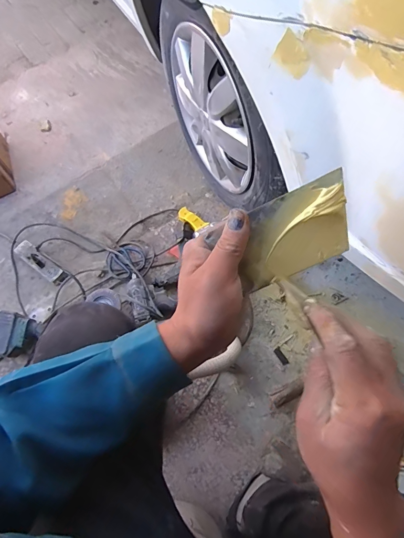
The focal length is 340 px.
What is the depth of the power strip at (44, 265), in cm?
100.3
